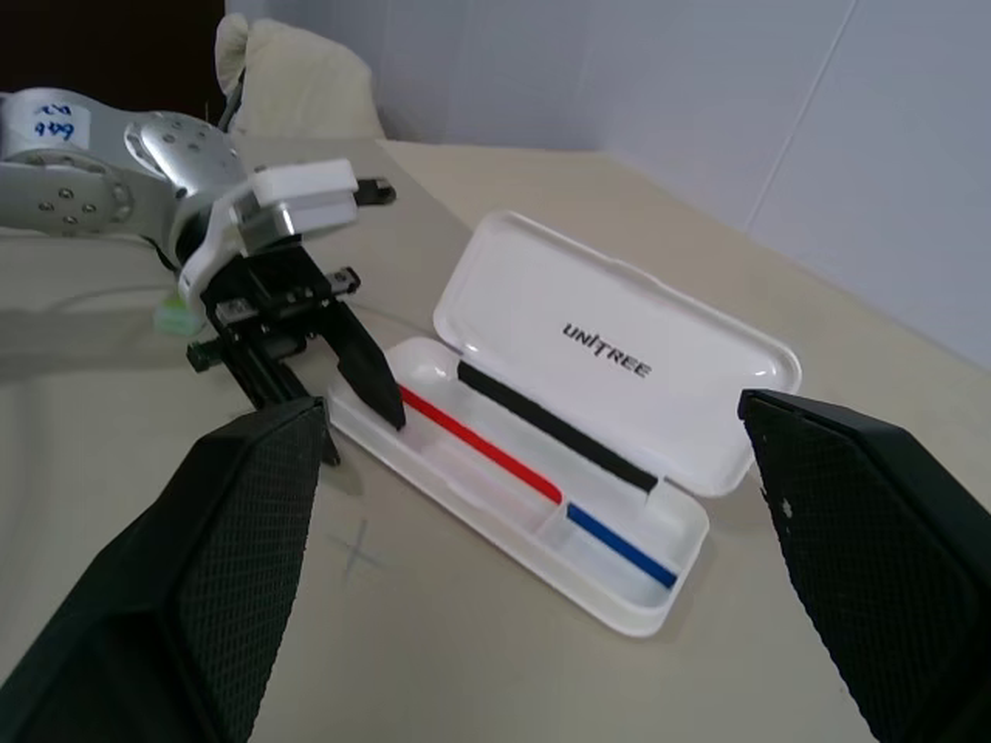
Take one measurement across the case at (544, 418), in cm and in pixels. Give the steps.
True size ≈ 15.7 cm
Opposite edges: (480, 532), (632, 266)
Size in the image = √((632 - 480)² + (532 - 266)²) = 306 px
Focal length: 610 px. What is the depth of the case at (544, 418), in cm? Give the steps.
Depth = focal length × true size / size in the image = 610 × 15.7 / 306 = 31.3 cm
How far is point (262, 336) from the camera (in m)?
0.28
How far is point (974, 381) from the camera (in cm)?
52.3
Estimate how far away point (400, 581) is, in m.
0.26
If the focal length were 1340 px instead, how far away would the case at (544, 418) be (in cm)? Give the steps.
Depth = focal length × true size / size in the image = 1340 × 15.7 / 306 = 68.8 cm
